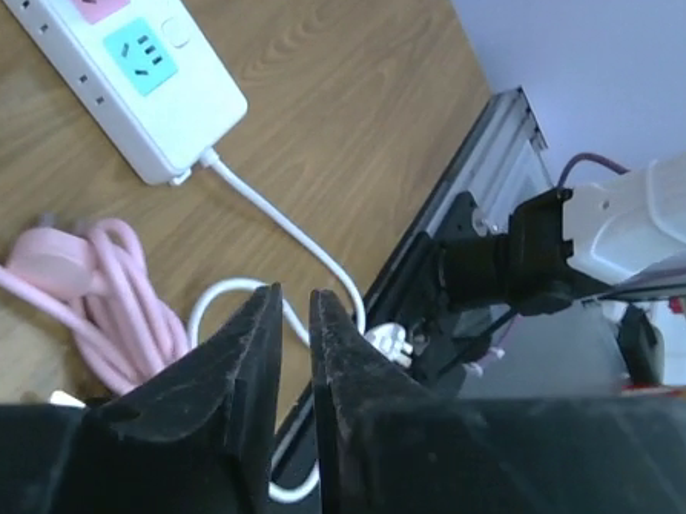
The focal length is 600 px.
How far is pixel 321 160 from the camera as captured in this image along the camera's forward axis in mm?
452

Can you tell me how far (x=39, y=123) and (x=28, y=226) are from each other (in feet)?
0.17

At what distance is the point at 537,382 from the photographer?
0.69 m

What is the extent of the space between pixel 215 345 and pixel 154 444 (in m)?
0.06

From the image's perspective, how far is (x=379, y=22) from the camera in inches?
21.35

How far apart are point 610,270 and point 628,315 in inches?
23.22

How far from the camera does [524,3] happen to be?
0.67m

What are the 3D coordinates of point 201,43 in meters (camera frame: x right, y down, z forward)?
(-0.080, -0.121, 0.333)

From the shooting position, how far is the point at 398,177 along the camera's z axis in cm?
53.1

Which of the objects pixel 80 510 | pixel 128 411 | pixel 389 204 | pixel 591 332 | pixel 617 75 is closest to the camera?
pixel 80 510

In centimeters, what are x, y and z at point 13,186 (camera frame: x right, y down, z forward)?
(-15.5, -3.3, 27.3)

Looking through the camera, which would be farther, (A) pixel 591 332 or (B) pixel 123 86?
(A) pixel 591 332

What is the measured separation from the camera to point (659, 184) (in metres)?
0.38

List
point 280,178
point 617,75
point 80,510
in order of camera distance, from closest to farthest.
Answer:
point 80,510 → point 280,178 → point 617,75

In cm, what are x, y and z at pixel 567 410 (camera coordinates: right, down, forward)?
(1.3, 0.9, 3.6)

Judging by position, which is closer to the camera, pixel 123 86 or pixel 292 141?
pixel 123 86

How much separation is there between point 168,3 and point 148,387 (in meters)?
0.29

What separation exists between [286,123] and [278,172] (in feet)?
0.13

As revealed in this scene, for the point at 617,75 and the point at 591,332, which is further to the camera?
the point at 591,332

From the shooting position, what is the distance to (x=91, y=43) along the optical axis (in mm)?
282

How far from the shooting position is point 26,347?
269mm

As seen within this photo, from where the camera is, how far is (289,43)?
0.44m

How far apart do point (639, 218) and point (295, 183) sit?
229 mm
